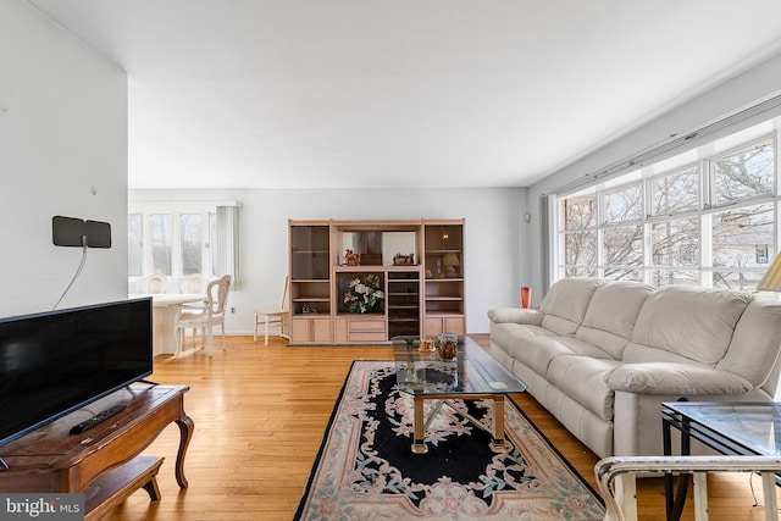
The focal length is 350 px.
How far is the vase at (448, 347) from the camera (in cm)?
292.6
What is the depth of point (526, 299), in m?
5.11
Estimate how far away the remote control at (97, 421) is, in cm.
151.3
